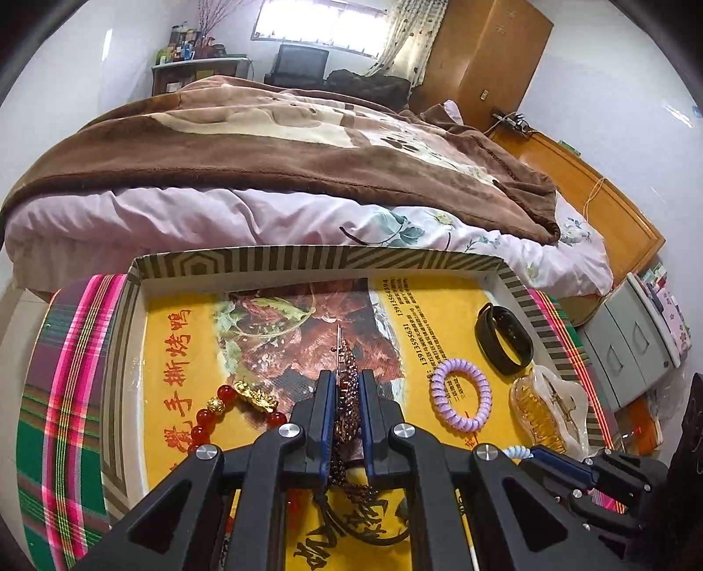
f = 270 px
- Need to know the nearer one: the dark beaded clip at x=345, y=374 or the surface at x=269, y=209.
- the dark beaded clip at x=345, y=374
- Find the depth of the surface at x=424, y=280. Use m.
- 0.236 m
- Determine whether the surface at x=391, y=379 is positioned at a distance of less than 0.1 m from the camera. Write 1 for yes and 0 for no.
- 0
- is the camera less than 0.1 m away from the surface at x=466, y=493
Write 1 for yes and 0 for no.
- 1
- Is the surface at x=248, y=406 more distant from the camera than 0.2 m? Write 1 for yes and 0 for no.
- 0
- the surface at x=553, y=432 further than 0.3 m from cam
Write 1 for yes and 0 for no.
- 0
